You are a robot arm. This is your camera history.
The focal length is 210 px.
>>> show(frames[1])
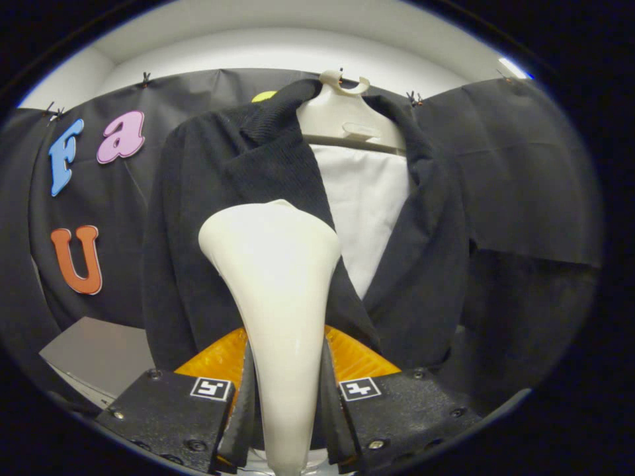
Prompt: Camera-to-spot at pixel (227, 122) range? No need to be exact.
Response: about 16 centimeters

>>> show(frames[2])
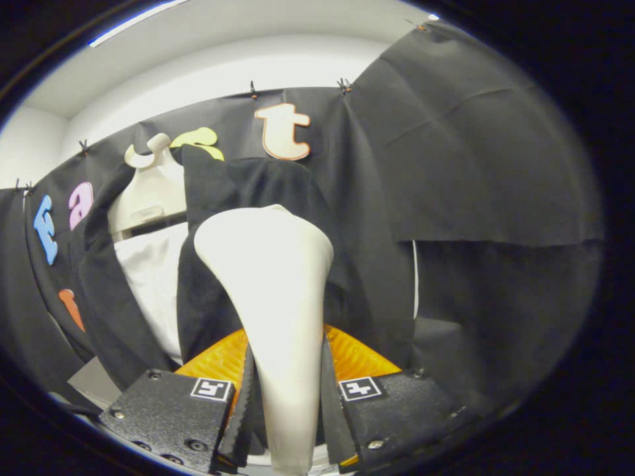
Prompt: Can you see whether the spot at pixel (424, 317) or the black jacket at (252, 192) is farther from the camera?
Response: the spot at pixel (424, 317)

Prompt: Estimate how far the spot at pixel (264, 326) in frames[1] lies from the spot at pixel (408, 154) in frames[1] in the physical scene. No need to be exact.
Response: about 24 centimeters

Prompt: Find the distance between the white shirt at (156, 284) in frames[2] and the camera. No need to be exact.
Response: about 18 centimeters

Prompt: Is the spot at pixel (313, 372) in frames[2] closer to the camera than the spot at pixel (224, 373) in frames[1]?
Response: no

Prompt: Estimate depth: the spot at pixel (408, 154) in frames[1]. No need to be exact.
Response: about 21 centimeters

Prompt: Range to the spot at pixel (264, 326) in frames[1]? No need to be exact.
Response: about 10 centimeters

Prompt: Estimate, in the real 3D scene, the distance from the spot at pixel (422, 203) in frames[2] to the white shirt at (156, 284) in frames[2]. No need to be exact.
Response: about 64 centimeters

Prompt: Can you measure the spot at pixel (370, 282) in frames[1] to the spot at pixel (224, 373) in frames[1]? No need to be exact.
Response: about 15 centimeters

